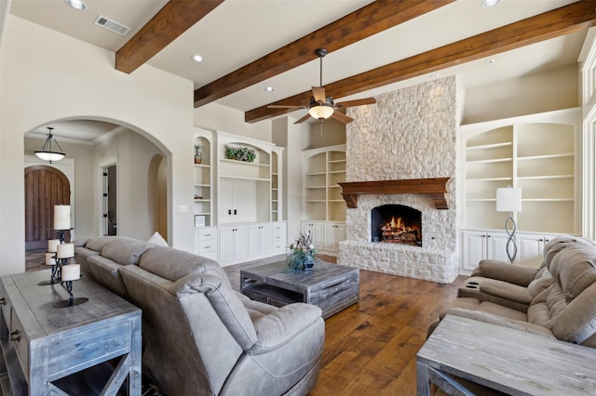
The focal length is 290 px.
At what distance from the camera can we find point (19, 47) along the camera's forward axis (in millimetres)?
3262

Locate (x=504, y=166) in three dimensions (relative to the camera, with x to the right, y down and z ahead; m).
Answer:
(3.64, -0.55, 5.11)

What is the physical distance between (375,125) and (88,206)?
7750 mm

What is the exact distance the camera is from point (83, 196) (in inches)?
308

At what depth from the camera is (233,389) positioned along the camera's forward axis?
1479mm

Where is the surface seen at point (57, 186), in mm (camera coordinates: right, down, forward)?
(-6558, -317, 7891)

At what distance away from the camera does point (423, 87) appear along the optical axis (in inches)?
206

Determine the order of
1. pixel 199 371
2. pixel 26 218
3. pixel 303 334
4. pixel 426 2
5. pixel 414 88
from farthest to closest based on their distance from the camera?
pixel 26 218 → pixel 414 88 → pixel 426 2 → pixel 303 334 → pixel 199 371

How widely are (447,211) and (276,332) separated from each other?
4.42 metres

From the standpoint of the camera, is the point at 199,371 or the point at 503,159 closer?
the point at 199,371

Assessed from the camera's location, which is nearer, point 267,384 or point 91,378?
point 267,384

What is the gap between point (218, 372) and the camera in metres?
1.45

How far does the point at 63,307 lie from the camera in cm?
157

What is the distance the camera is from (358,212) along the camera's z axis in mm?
6121

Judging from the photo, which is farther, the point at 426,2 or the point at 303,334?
the point at 426,2

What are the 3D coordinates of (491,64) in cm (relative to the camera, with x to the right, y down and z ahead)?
(296, -205, 444)

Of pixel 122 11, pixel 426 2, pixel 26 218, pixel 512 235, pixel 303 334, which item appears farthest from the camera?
pixel 26 218

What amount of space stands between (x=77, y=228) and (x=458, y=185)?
914 cm

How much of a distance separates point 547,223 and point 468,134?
6.30 feet

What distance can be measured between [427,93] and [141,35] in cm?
454

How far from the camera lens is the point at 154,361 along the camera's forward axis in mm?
1846

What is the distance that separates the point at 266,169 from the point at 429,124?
363 centimetres

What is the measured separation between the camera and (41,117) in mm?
3414
